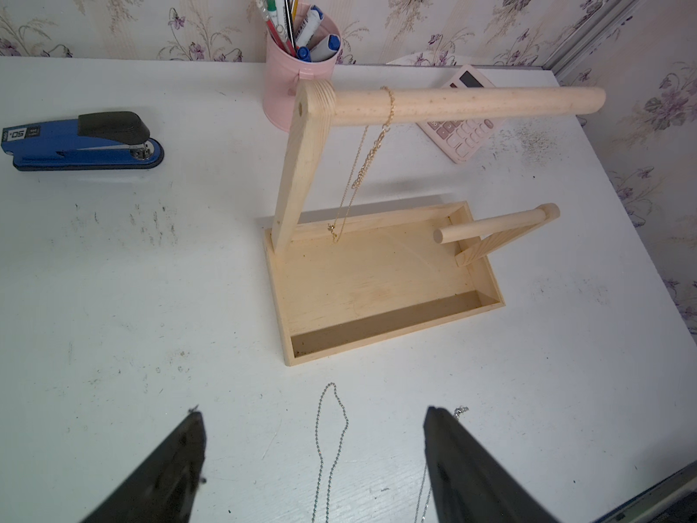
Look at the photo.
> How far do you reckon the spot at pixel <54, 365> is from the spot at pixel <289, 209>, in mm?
Approx. 284 millimeters.
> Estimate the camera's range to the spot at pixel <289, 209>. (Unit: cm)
Approx. 24.0 centimeters.
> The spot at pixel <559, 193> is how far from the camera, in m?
Approx. 0.580 meters.
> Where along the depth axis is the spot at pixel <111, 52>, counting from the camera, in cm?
Approx. 36.9 centimeters.
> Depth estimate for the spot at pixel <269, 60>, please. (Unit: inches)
Approx. 13.9 inches.
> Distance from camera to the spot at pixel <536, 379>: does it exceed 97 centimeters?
No.
